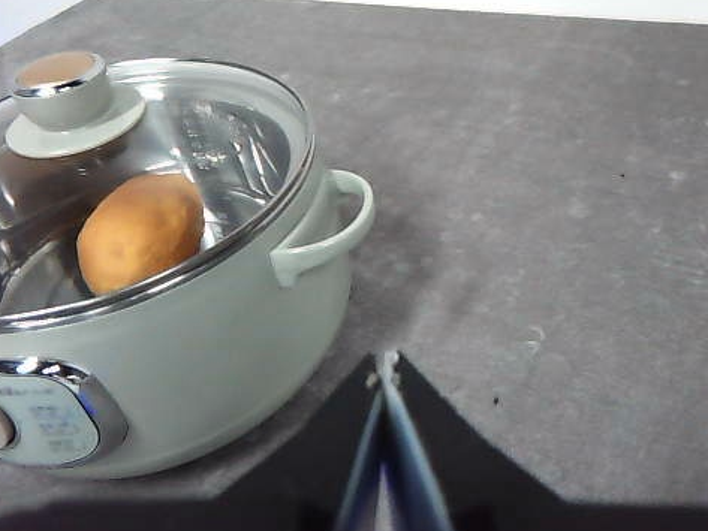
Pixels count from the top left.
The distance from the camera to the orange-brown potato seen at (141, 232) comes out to 386 millimeters.
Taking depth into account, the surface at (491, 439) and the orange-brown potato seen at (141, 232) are 226 millimeters apart.
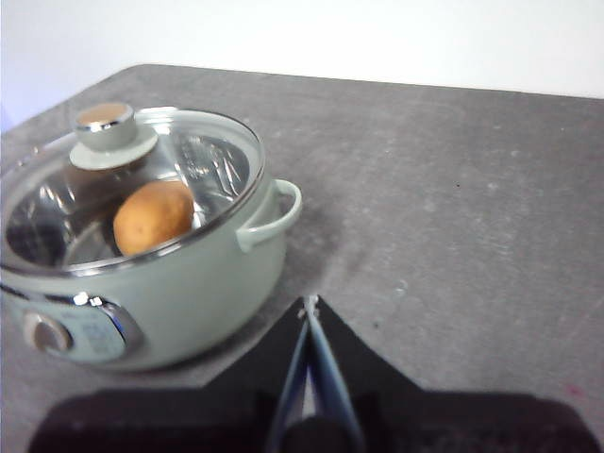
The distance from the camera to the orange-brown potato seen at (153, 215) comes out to 380 millimeters.
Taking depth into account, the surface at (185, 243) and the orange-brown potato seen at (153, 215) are 103 millimeters apart.
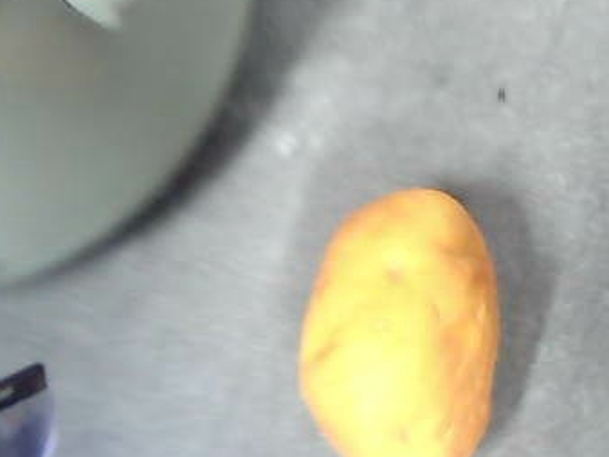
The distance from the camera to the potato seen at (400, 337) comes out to 234 millimeters.
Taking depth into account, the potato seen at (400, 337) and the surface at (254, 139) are 131 millimeters apart.
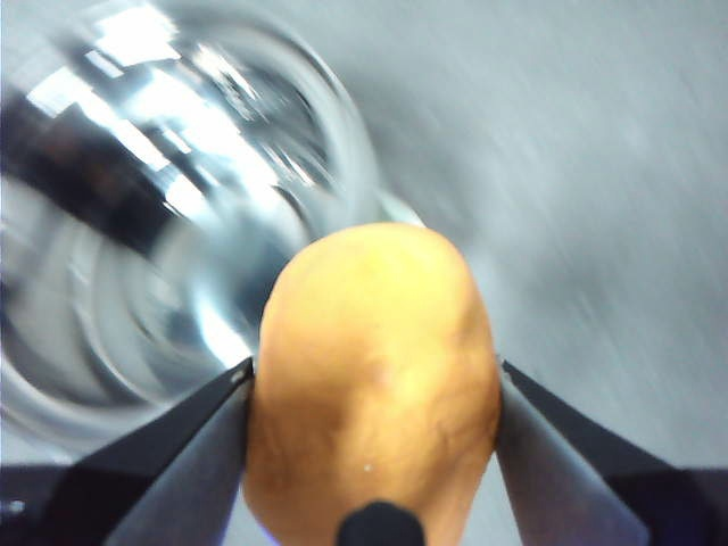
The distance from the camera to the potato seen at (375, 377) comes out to 91 millimeters.
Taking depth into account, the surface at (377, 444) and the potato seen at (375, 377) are 11 millimeters apart.
